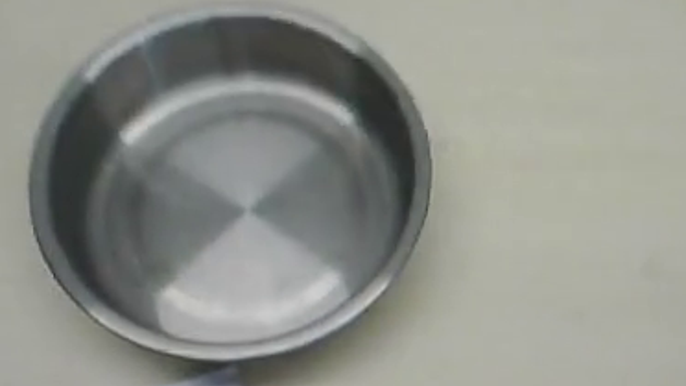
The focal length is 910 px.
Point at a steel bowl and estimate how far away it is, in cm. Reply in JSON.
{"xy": [233, 167], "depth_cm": 47.4}
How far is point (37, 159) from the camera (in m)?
0.424
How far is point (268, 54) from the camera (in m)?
0.474
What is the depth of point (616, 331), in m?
0.456
